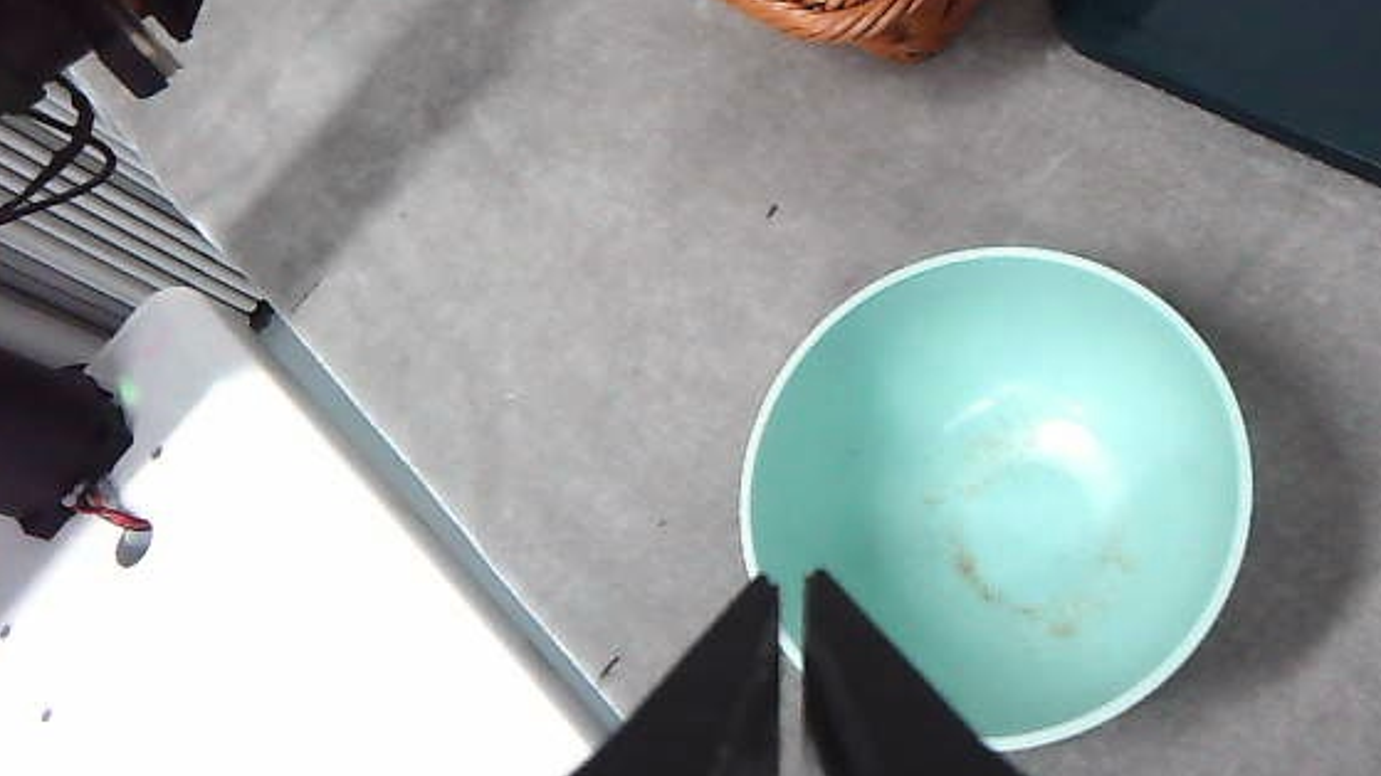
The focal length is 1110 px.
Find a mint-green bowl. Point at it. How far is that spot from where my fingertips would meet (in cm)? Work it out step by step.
Where the fingertips would meet: at (794, 610), depth ≈ 12.3 cm
Mint-green bowl: at (1004, 443), depth ≈ 31.2 cm
Forward = object depth - fingertip depth = 31.2 - 12.3 = 18.9 cm
Right of the fingertips ≈ 6.0 cm
Down from the fingertips ≈ -0.1 cm
Distance = sqrt(forward^2 + right^2 + down^2) = sqrt(18.9^2 + 6.0^2 + (-0.1)^2) = 19.8 cm
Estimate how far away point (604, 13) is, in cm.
45.1
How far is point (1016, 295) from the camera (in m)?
0.293
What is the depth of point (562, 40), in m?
0.455
